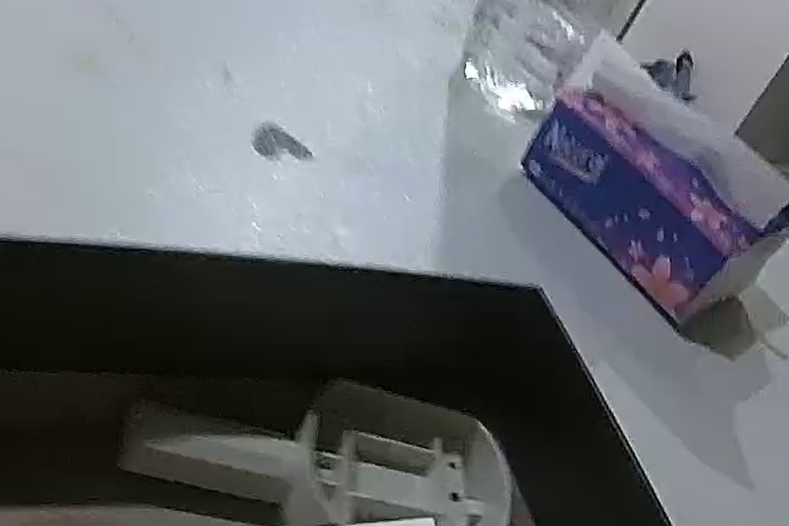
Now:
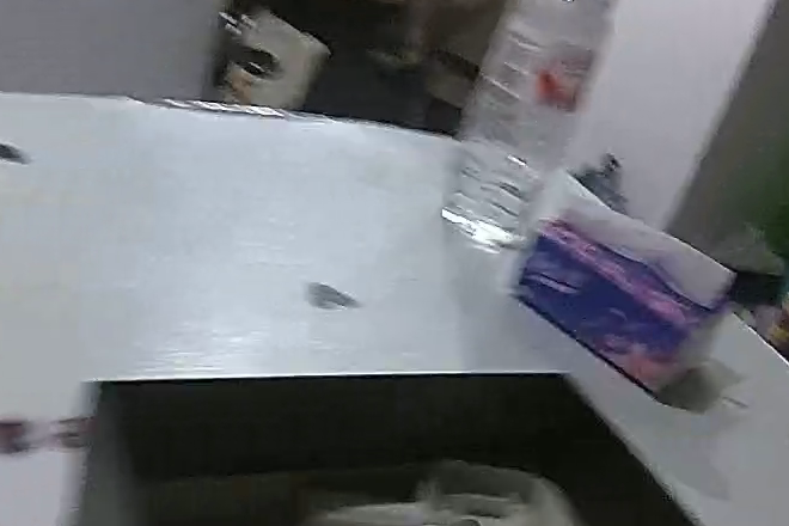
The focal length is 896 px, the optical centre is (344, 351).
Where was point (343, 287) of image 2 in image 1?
[304, 136]
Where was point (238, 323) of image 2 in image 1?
[147, 164]
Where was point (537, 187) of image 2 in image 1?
[577, 50]
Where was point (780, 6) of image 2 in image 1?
out of view
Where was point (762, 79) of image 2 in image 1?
out of view
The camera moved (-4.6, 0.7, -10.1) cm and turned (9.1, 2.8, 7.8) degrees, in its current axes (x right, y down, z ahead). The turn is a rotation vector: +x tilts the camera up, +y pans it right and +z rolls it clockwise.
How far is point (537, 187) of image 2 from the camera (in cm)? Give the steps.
In image 1: (577, 50)
Lens distortion: too large to triangulate
Depth by eye ~ 59.9 cm
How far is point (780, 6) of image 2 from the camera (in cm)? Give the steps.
In image 1: out of view, so can't triangulate
Depth by eye ~ 153.5 cm
